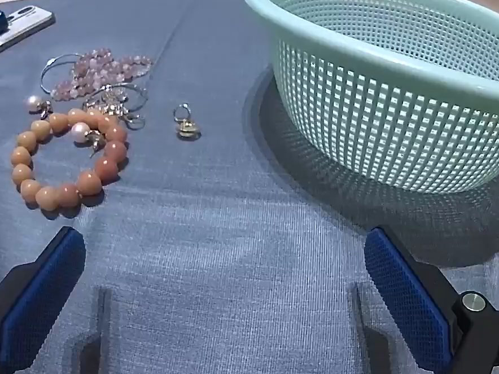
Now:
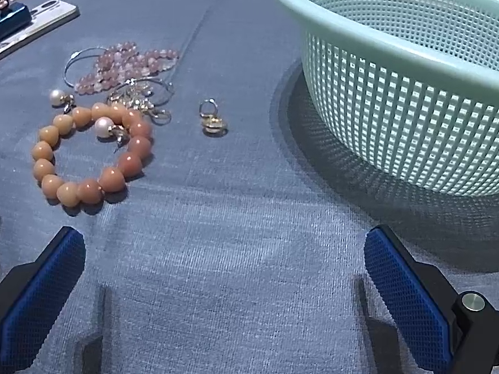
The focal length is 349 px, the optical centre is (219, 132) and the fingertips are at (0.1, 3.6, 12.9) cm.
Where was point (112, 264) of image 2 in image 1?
[91, 266]
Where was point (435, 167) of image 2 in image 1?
[404, 166]
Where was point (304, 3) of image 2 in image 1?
[275, 10]
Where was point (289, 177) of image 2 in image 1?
[261, 179]
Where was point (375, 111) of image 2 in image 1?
[344, 113]
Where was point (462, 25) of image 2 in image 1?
[433, 28]
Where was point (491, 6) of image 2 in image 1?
[462, 10]
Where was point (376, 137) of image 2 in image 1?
[345, 138]
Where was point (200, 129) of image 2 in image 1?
[174, 133]
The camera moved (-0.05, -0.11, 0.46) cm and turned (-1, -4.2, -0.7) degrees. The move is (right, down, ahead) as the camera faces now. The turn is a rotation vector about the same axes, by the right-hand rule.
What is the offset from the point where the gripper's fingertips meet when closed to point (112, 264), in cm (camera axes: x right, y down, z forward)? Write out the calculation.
Match in image 1: (91, 266)
Lens distortion: too large to triangulate
Depth by eye ≈ 13.3 cm
Right of the camera ≈ -4.5 cm
Down from the camera ≈ 5.5 cm
From the fingertips = (right, down, depth) − fingertips = (-4.5, 5.5, 13.3) − (0.1, 3.6, 12.9) = (-4.6, 1.9, 0.4) cm
Between the fingers? no
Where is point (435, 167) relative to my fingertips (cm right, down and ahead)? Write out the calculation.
Match in image 1: (404, 166)
Lens distortion: too large to triangulate
Depth by eye ≈ 12.6 cm
Right of the camera ≈ 9.1 cm
Down from the camera ≈ 1.5 cm
From the fingertips = (right, down, depth) − fingertips = (9.1, 1.5, 12.6) − (0.1, 3.6, 12.9) = (9.0, -2.1, -0.3) cm
Between the fingers? no
